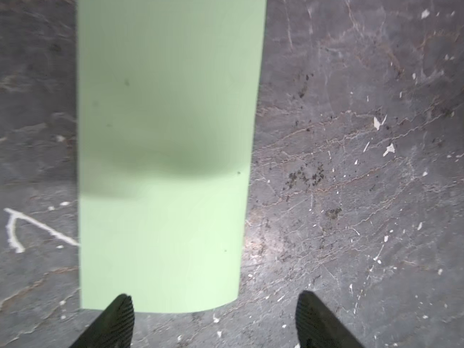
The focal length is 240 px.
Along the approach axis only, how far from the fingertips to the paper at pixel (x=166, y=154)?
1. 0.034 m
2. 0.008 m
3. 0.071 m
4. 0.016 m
3.

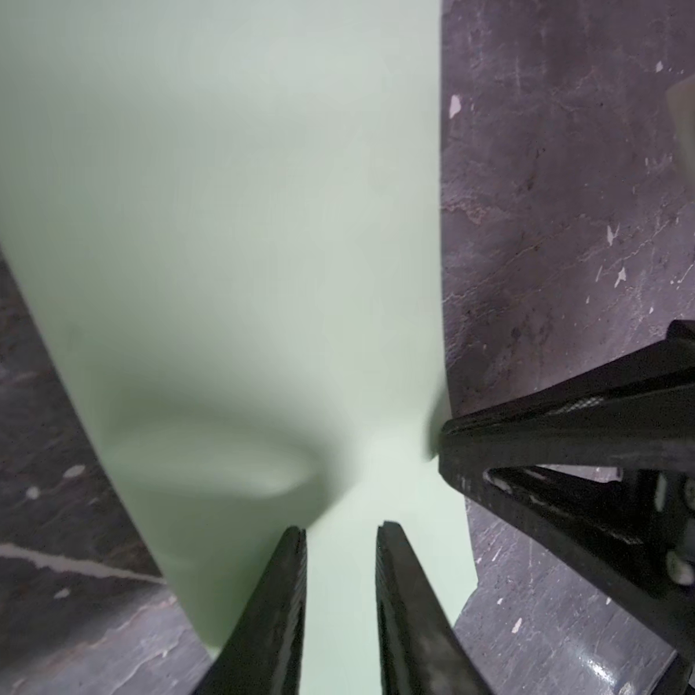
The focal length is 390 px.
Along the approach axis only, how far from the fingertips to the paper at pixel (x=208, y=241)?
0.019 m

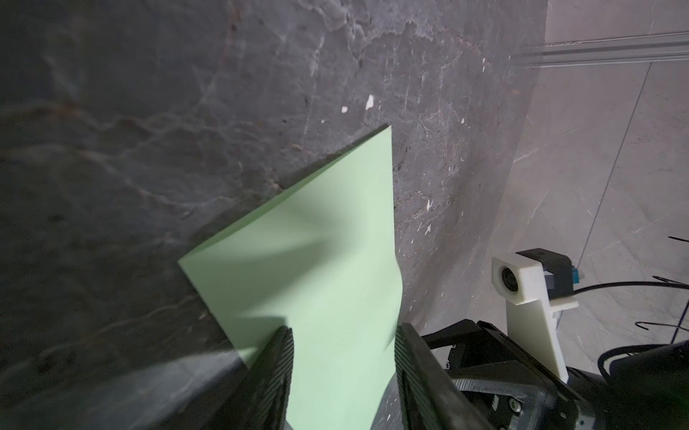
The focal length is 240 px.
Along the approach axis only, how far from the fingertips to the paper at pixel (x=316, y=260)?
0.018 m

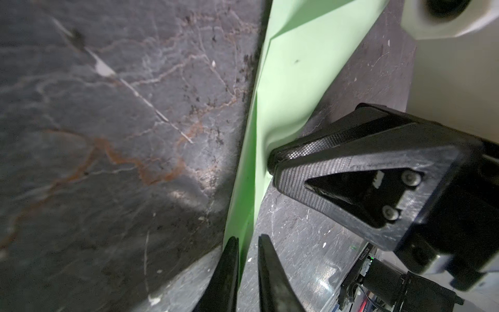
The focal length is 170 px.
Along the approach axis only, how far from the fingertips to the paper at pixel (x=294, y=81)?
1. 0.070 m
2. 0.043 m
2.

